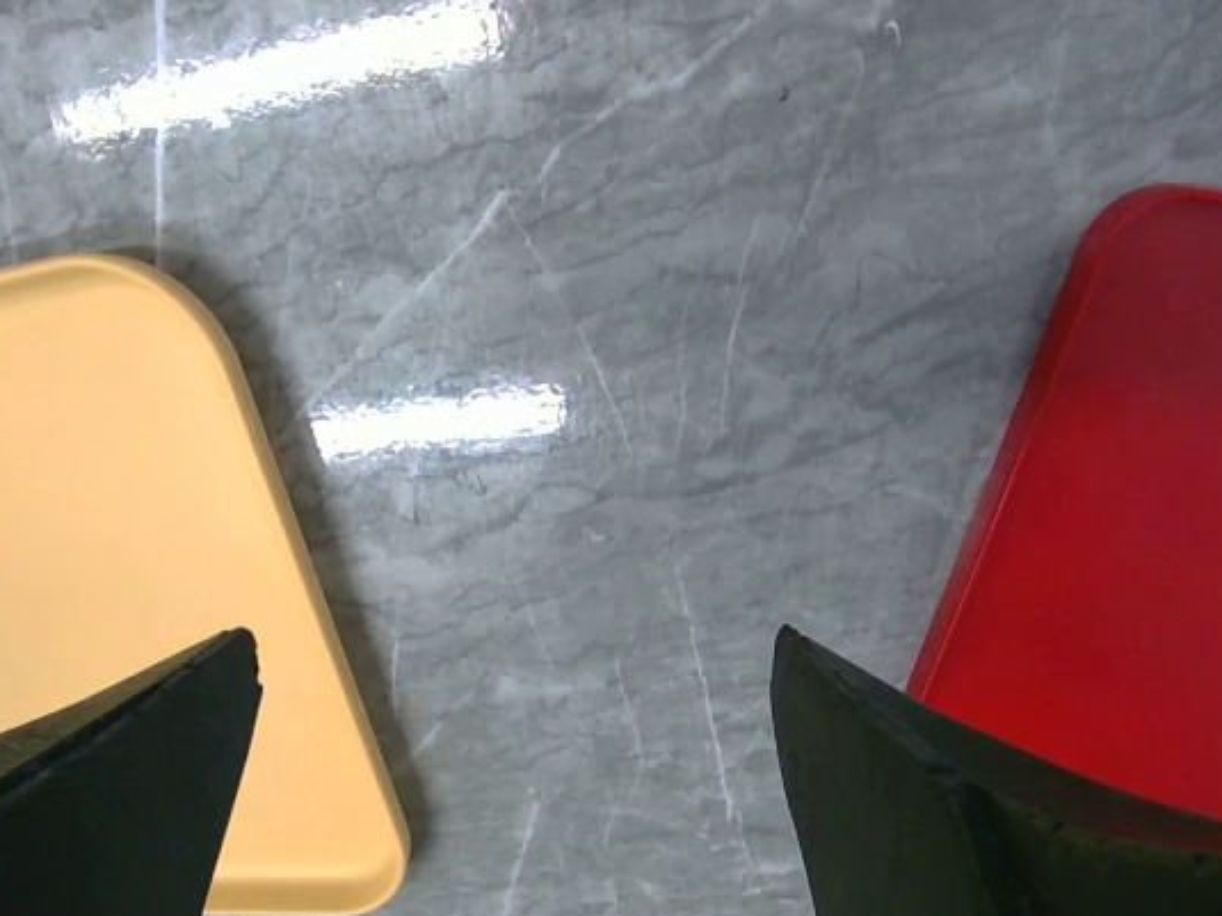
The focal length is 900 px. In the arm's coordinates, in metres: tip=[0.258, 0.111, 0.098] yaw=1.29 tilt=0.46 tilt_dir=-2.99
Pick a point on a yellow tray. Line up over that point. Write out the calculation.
Yellow tray: pixel (37, 492)
Spot straight below the gripper: (593, 462)
Error right in the image ≈ -0.163 m
Error up in the image ≈ -0.019 m
Image right, in the arm's axes = (cos(yaw), sin(yaw)) = (cos(1.29), sin(1.29)) = (0.277, 0.961)
Image up, in the arm's axes = (-sin(yaw), cos(yaw)) = (-0.961, 0.277)
Move = error right · image right + error up · image up = -0.163 · (0.277, 0.961) + (-0.019) · (-0.961, 0.277) = (-0.027, -0.162) m
Goal = tip + move = (0.258, 0.111) + (-0.027, -0.162) = (0.231, -0.051) m
Distance to move = √((-0.027)² + (-0.162)²) = 0.164 m
Lined up before moving (within 0.02 m)? 0.164 ≥ 0.02, so no
